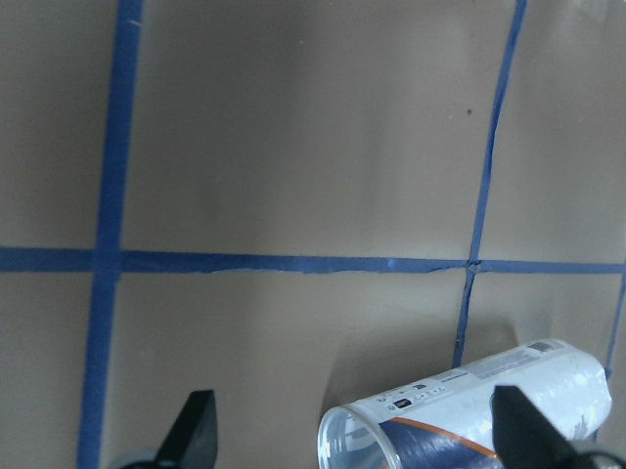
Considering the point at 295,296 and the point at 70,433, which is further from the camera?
the point at 295,296

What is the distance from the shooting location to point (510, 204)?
1.125ft

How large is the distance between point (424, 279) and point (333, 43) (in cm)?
16.0

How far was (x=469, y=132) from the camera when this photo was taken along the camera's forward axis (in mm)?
309

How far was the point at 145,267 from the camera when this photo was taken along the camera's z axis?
207mm

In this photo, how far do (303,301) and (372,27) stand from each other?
0.16m

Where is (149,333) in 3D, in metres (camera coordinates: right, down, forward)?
(-0.079, 0.047, 0.213)

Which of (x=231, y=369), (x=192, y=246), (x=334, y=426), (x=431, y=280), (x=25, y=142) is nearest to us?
(x=25, y=142)

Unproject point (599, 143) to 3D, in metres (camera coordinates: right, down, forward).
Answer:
(0.248, -0.080, 0.397)

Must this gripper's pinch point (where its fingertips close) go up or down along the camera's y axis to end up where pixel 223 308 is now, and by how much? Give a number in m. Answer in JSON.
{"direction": "up", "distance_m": 0.020}

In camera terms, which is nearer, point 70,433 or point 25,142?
point 25,142

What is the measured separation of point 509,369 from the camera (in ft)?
0.98

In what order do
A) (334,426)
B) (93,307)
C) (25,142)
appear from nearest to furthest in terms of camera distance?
(25,142), (93,307), (334,426)

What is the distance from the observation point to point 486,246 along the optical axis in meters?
0.34

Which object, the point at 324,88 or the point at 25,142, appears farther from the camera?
the point at 324,88

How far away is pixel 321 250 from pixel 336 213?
0.076 ft

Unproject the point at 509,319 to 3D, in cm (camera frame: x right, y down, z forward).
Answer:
(15.4, 6.9, 36.3)

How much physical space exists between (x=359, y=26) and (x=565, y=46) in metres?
0.20

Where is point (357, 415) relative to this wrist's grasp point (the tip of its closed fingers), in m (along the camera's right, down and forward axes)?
(0.010, 0.040, 0.084)

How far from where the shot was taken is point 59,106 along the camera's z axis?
181 millimetres

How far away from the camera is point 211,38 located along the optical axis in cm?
21.0

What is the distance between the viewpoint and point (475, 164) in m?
0.32

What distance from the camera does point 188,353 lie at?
0.736 feet

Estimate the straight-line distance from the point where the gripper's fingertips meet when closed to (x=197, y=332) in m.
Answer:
0.10

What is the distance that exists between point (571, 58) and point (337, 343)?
0.29m

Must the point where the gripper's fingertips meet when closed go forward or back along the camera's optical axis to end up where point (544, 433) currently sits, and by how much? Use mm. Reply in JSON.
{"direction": "back", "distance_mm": 46}
